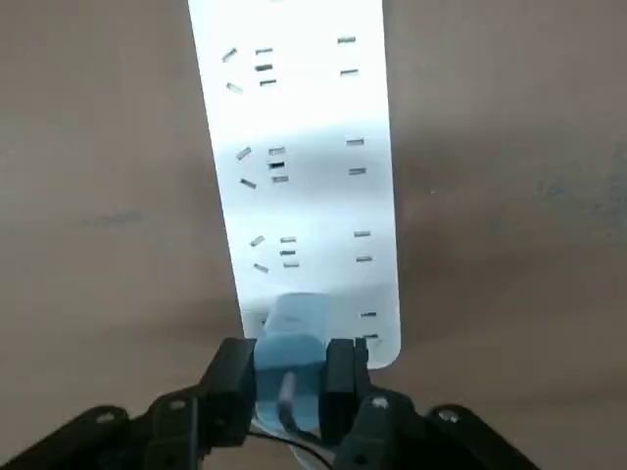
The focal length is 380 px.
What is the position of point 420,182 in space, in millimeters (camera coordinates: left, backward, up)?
(-53, -191, 29)

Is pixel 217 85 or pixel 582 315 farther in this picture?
pixel 582 315

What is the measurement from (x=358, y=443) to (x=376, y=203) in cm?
11.1

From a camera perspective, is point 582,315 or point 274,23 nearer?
point 274,23

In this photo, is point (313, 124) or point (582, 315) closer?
point (313, 124)

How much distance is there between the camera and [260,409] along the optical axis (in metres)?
0.132

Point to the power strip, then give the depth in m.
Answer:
(295, 147), 0.170 m

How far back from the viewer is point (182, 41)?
180mm

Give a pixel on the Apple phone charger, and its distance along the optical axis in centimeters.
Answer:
[291, 332], 13.6 centimeters

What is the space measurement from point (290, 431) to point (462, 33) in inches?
7.12

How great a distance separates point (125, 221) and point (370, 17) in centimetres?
15.9

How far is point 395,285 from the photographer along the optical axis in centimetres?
18.3

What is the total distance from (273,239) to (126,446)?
0.106 m

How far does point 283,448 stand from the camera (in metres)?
0.242

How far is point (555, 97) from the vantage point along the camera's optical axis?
6.97 inches

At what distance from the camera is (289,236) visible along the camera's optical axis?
180mm

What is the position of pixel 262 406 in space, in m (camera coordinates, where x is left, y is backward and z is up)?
(0.019, -0.132, -0.059)

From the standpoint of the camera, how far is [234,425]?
10.7 centimetres

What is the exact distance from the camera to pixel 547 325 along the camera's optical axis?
0.684ft
